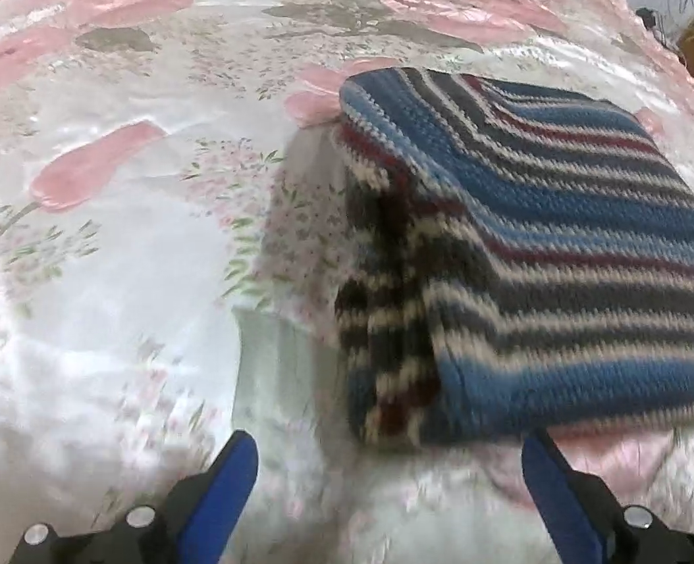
Question: In the actual world, point [130, 57] is how far from the satin bedspread at pixel [78, 270]?
Answer: 25.0 cm

Question: In the actual world, point [274, 448] is how far from the striped sweater at pixel [552, 256]?
Answer: 14.8 cm

Question: In the actual world, point [600, 533] is how far from point [561, 101]?
Answer: 28.7 cm

Question: In the actual world, point [407, 430] is how far from point [491, 349]?
Answer: 4.0 cm

Question: Which object has the greater depth, point [491, 349] or the striped sweater at pixel [552, 256]?
Answer: the striped sweater at pixel [552, 256]

Question: i need the depth for the satin bedspread at pixel [78, 270]
Answer: 17.5 cm

